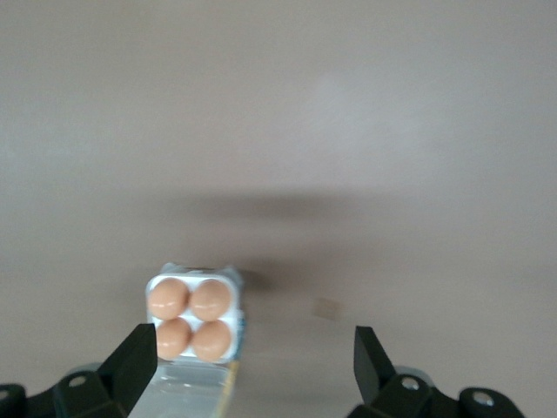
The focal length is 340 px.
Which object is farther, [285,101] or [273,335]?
[273,335]

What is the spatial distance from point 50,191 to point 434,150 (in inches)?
17.55

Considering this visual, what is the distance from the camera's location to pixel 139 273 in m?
0.407

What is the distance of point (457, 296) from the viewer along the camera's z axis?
362 mm

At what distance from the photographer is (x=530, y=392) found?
36.6 centimetres

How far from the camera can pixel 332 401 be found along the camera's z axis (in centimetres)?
39.5

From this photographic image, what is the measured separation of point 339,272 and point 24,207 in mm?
393

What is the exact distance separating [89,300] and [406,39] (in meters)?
0.473

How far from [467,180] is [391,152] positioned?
0.274ft

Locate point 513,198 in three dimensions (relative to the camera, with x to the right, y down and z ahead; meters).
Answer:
(0.239, -0.012, 0.343)

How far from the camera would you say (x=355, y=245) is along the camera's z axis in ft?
1.212

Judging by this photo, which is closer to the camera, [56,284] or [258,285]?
[258,285]

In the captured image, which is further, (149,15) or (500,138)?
(149,15)

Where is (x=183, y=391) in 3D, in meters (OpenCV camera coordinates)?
(-0.106, 0.198, 0.365)

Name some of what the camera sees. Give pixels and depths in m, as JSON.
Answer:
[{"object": "box", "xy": [192, 318], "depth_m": 0.372}]

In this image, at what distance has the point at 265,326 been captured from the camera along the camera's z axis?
0.395m

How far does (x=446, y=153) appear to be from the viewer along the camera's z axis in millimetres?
346

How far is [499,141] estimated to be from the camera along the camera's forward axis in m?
0.338
